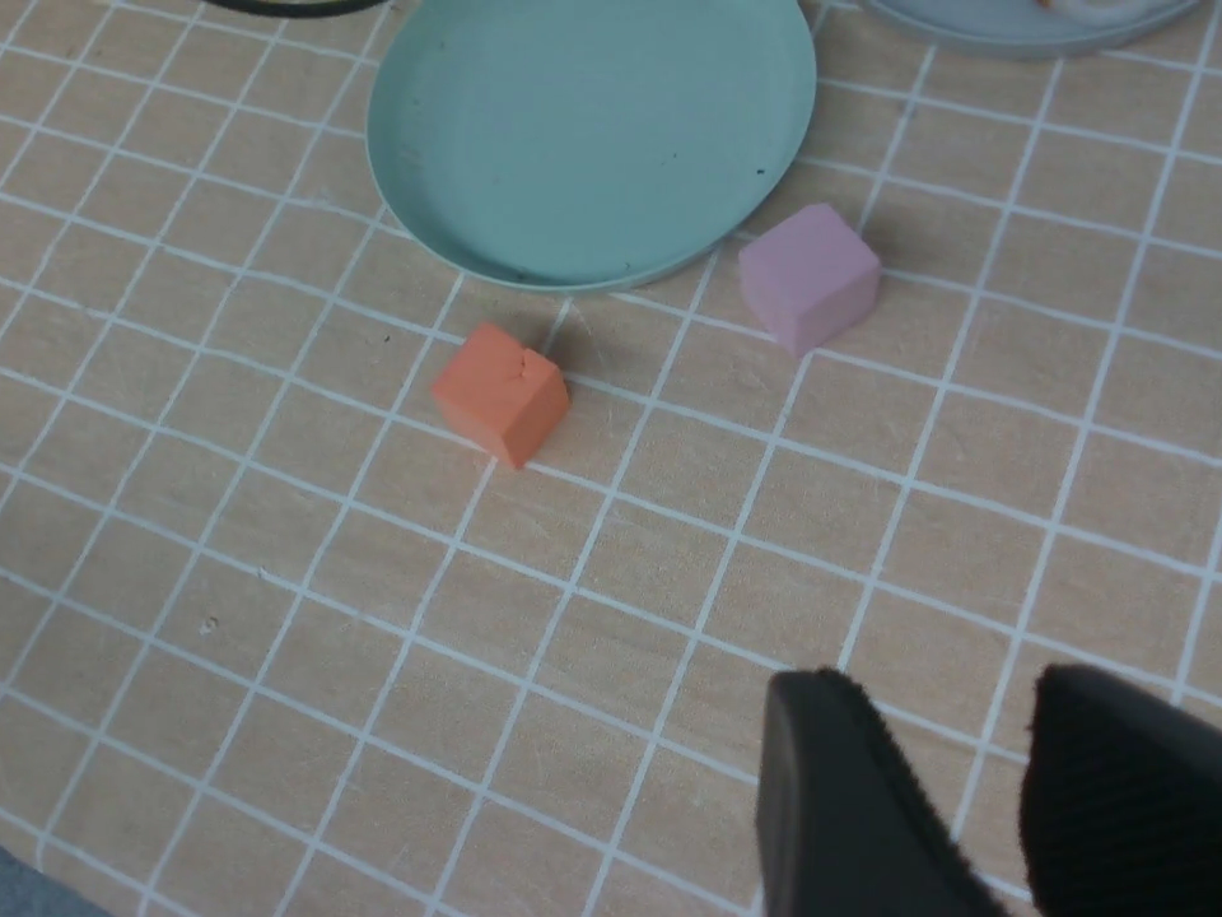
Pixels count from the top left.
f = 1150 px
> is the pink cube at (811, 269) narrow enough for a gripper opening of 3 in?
Yes
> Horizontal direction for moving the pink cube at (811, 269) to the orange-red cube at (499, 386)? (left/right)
Left
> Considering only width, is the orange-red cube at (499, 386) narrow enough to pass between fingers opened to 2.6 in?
Yes
